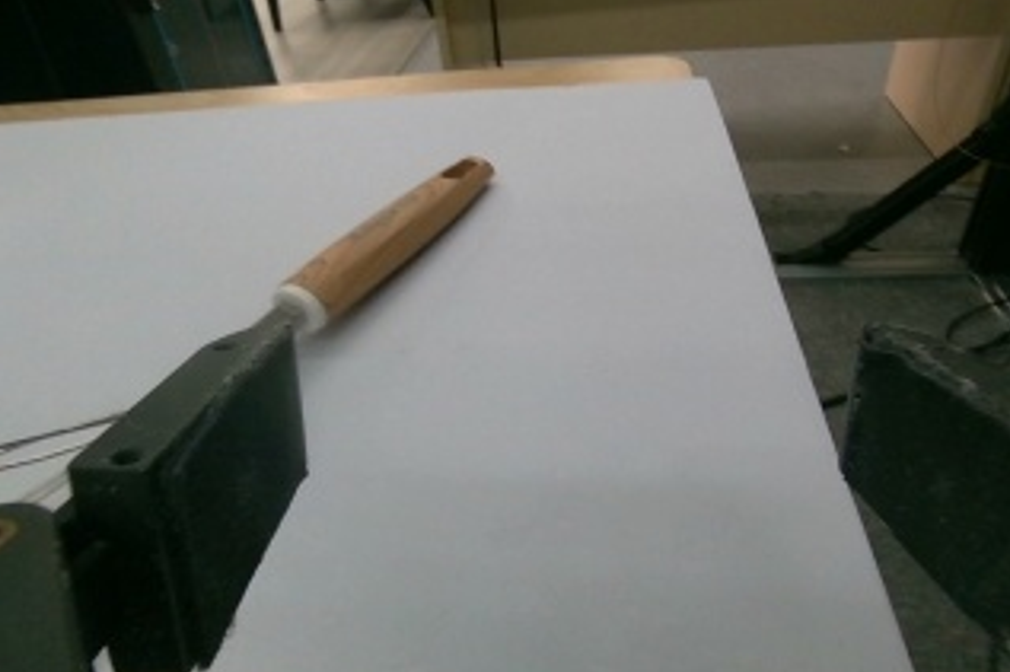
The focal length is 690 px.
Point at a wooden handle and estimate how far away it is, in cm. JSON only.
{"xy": [387, 237], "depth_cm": 24.7}
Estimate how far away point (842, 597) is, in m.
0.143
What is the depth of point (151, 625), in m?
0.069
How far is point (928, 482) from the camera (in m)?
0.082
